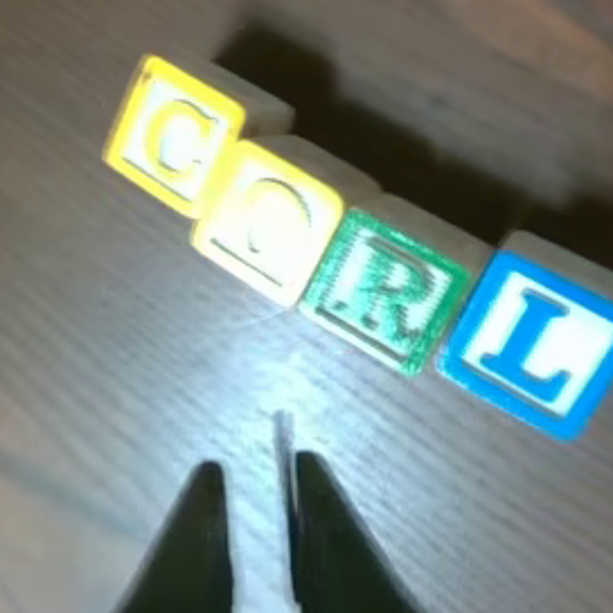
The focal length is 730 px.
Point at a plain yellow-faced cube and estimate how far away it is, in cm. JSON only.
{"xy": [282, 188], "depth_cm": 16.4}
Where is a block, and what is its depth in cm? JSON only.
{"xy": [548, 325], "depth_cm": 14.3}
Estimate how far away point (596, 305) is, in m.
0.14
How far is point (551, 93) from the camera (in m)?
0.16
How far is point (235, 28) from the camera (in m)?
0.20
